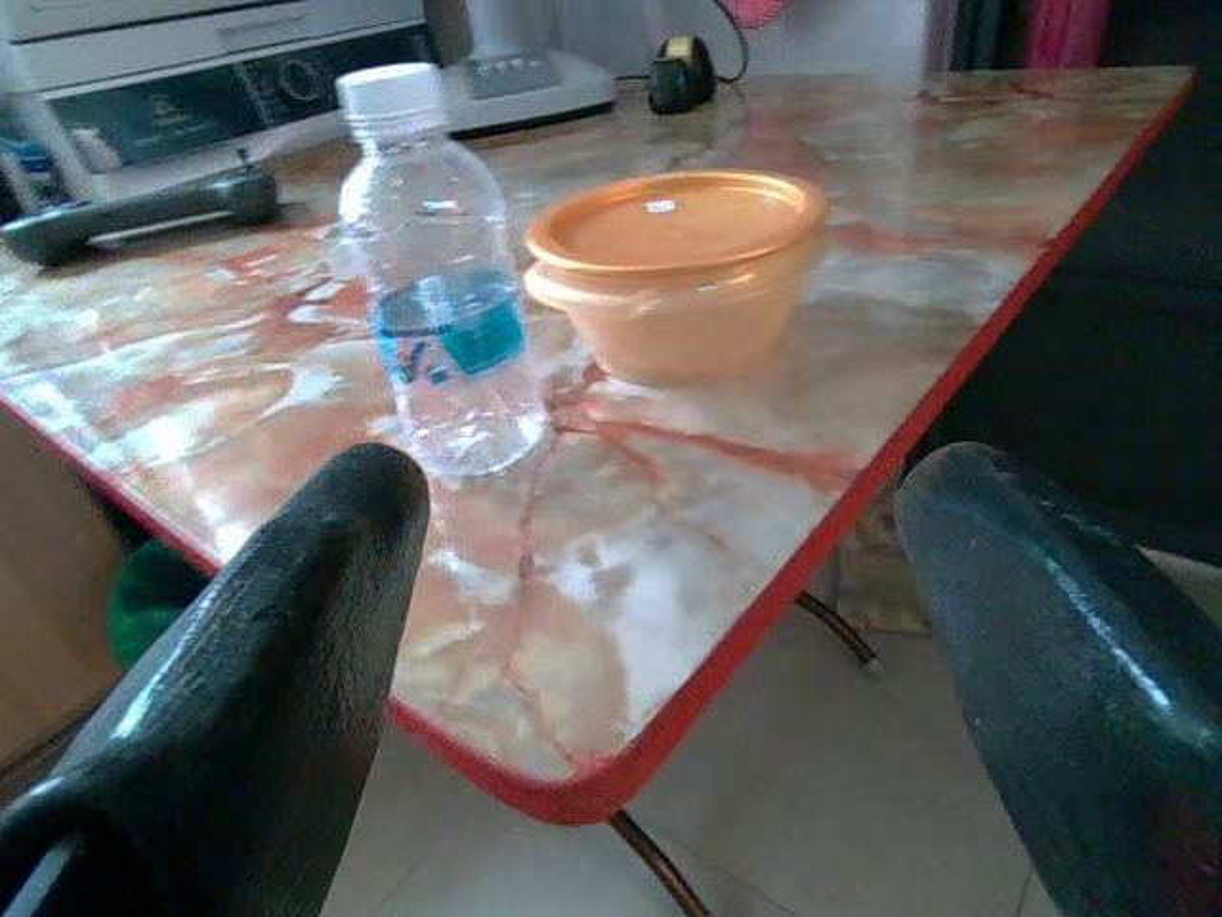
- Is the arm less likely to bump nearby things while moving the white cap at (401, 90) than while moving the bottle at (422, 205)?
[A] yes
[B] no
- [A]
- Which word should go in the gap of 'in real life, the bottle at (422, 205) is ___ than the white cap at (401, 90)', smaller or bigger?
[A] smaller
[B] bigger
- [B]
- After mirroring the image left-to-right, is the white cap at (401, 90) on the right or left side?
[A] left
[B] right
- [B]
